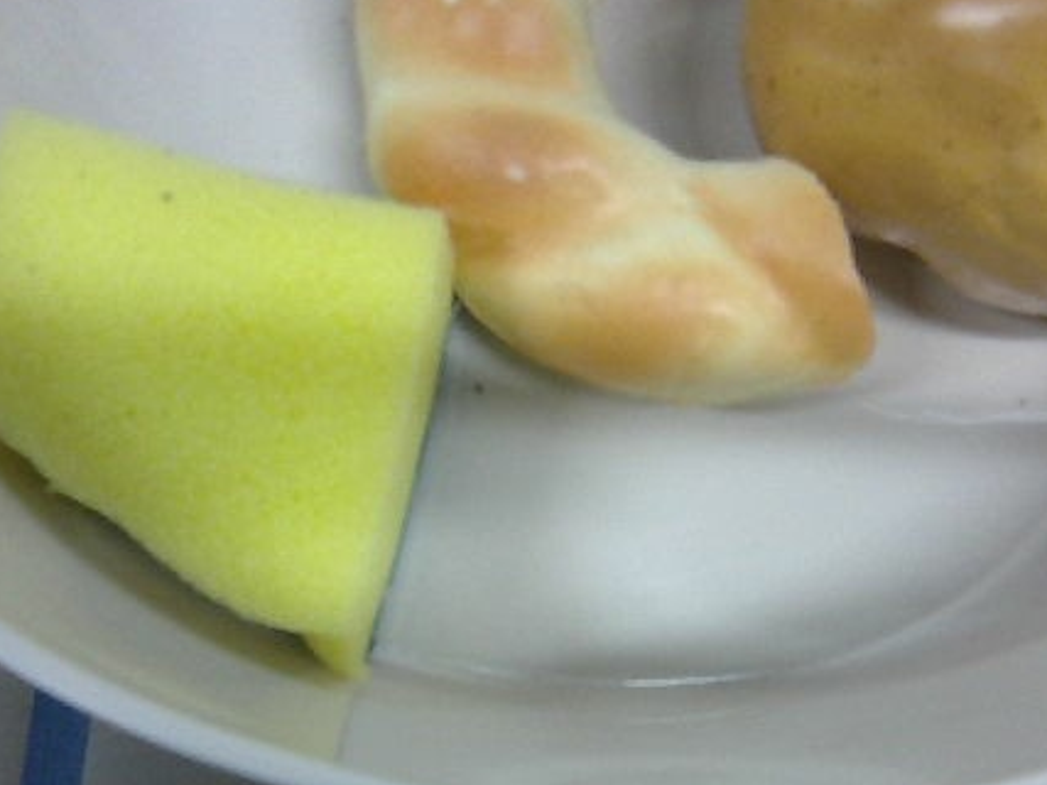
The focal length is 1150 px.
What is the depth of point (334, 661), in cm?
15.1
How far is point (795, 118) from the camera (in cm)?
16.3
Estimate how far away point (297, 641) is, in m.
0.157
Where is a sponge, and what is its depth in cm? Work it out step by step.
Location: (202, 339)
Opposite edges: (138, 540), (230, 171)
Span in pixels = sqrt((230 - 138)**2 + (540 - 171)**2) = 380 px
Physical span ~ 4.8 cm
Distance = focal length * physical span / span in pixels = 1150 * 4.8 / 380 = 14.5 cm
